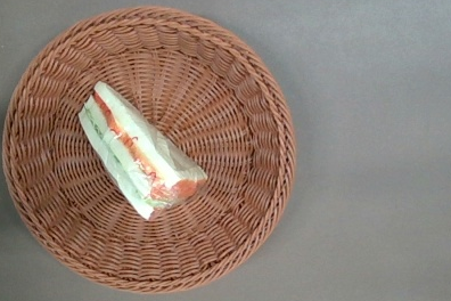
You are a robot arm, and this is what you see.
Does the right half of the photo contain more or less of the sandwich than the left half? Less.
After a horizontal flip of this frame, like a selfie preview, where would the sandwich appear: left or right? Right.
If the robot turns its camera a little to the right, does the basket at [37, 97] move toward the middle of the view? No.
